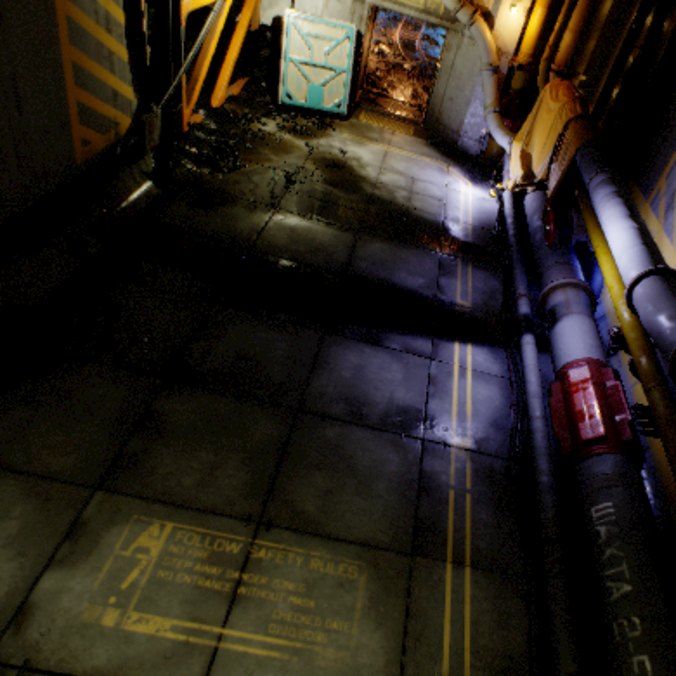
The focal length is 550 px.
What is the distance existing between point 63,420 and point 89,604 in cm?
198

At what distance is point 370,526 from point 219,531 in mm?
1417

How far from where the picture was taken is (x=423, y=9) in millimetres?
13005

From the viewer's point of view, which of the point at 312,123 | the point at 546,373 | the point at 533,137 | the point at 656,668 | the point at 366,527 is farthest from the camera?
the point at 312,123

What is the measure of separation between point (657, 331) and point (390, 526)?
10.7 feet

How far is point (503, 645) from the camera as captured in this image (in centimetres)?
475

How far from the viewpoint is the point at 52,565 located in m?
4.88

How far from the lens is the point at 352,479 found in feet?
19.4

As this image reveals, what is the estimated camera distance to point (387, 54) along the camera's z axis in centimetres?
1899

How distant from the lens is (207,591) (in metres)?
4.85

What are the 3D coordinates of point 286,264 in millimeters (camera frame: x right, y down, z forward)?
(-723, -1124, 8798)

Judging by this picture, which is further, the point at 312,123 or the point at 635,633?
the point at 312,123

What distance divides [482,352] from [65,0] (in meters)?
6.61

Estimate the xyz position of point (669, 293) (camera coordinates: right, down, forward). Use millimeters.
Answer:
(3386, -451, 5212)

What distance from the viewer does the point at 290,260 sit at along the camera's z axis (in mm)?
8887

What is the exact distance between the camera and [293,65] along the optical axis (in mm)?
13268

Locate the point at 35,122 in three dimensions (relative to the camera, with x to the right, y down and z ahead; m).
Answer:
(-3.34, -2.43, 6.95)

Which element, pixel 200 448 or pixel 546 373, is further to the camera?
pixel 546 373

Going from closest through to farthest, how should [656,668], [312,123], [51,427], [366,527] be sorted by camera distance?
[656,668] < [366,527] < [51,427] < [312,123]

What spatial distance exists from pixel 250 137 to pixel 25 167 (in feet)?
19.4

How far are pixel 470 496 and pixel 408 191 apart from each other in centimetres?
751

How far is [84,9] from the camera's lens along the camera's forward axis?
23.9ft

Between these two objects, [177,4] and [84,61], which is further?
[177,4]
